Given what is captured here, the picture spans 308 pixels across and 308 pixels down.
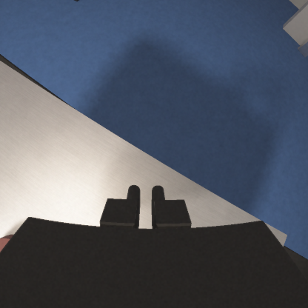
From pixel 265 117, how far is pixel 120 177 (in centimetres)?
138.2

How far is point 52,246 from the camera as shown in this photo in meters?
0.069

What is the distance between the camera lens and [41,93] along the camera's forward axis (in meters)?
0.153

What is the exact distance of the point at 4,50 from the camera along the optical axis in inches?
33.55

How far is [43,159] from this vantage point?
143 mm

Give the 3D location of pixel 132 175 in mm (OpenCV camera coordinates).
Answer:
(-18, 17, 160)

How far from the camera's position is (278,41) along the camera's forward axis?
158.5 centimetres

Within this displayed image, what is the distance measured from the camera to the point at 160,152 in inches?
38.45

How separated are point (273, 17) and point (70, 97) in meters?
2.575

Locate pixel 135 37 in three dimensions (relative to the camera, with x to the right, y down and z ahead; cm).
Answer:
(-12.0, -74.2, 109.2)

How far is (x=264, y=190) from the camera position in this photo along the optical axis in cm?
110.2

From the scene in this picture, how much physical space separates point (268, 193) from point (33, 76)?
158.9cm

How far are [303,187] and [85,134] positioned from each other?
165.5cm

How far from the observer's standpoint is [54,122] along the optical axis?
0.497 ft

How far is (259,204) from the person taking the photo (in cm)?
107.1

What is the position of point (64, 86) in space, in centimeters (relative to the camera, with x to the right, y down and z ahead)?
(-47.6, -35.3, 91.6)

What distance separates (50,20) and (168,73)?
35.51 inches
